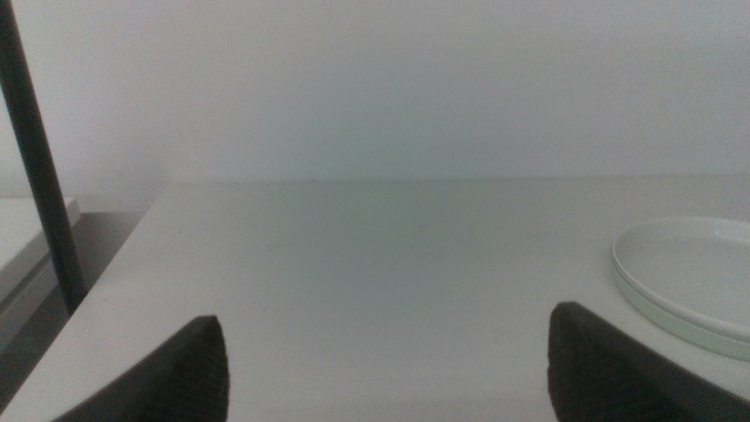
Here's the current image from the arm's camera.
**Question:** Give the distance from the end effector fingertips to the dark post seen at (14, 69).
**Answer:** about 373 mm

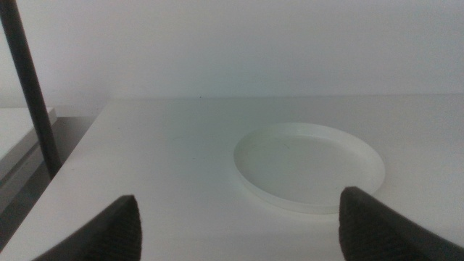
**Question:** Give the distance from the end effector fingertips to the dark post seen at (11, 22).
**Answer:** about 370 mm

